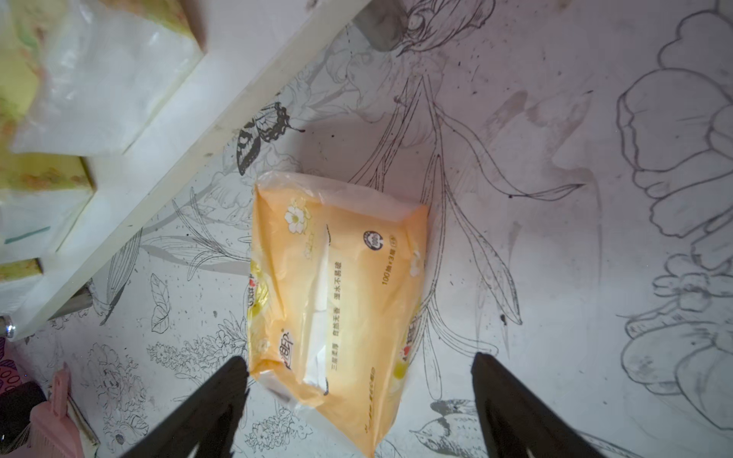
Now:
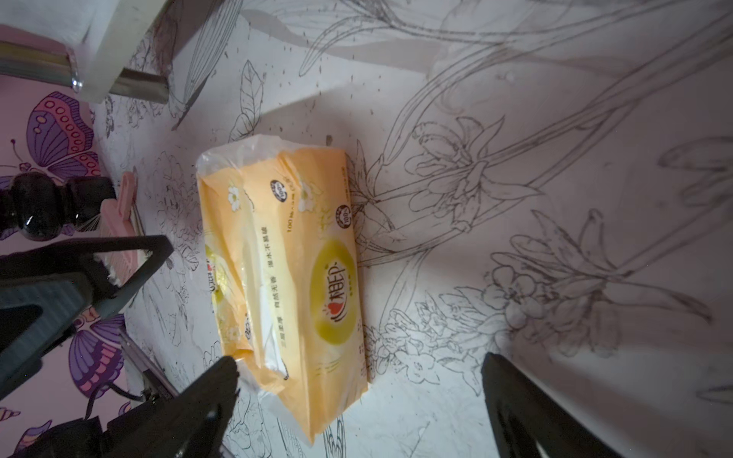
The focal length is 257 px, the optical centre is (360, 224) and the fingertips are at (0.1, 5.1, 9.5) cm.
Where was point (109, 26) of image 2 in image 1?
[51, 298]
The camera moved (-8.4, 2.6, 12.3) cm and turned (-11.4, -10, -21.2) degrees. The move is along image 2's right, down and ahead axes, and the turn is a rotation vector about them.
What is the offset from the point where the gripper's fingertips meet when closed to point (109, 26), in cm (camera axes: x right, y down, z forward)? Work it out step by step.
In image 1: (51, 298)
Lens distortion: small, but non-square pixels can throw off triangulation
Depth by eye ≈ 15.1 cm
Right of the camera ≈ -14.8 cm
Down from the camera ≈ -10.9 cm
Offset = (right, down, depth) − fingertips = (-14.8, -10.9, 15.1) − (0.1, 5.1, 9.5) = (-14.9, -16.0, 5.6) cm
Would closing now pinch that exact spot? no
